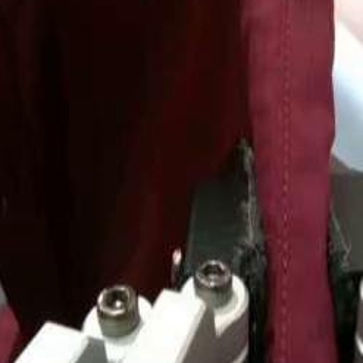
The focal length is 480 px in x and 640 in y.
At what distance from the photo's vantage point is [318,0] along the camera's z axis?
0.375 ft

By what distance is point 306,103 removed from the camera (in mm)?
106

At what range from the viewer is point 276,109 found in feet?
0.35

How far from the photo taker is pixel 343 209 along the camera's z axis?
0.10 m

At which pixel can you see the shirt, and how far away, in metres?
[293,259], 0.098 metres

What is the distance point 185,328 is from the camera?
76mm

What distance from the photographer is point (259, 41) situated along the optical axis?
111 mm

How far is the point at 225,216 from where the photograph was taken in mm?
105
